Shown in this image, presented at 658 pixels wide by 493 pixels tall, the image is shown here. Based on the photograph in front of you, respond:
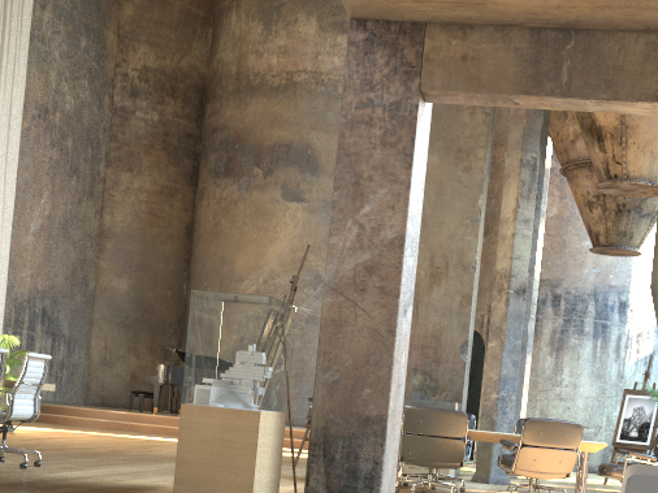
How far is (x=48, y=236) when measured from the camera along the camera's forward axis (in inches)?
870

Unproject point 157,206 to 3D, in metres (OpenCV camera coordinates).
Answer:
(-3.60, -0.80, 24.93)

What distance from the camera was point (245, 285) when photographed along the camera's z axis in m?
23.4

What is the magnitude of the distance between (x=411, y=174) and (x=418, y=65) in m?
0.85

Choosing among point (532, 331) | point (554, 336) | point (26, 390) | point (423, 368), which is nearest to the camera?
point (26, 390)

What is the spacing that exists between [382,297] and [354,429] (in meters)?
1.06

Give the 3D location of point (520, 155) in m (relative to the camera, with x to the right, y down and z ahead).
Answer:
(2.49, -1.17, 15.06)

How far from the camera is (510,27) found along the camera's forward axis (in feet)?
29.9

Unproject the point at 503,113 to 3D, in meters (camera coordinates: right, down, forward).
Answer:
(3.48, -2.59, 23.19)

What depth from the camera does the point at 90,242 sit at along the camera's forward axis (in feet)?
78.3

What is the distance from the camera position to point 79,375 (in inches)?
929

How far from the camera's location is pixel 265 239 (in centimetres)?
2336

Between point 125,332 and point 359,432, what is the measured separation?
52.8 ft

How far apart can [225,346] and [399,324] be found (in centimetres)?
3633

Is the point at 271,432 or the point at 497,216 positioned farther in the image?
the point at 497,216

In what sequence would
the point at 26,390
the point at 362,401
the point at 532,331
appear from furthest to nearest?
the point at 532,331
the point at 26,390
the point at 362,401

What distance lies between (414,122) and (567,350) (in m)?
13.5

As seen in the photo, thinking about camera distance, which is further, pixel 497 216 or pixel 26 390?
pixel 497 216

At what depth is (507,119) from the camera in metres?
23.1

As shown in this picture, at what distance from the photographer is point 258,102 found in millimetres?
23947

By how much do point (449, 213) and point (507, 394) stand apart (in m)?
2.80

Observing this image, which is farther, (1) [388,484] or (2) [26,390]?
(2) [26,390]

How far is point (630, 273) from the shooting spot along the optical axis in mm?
22033
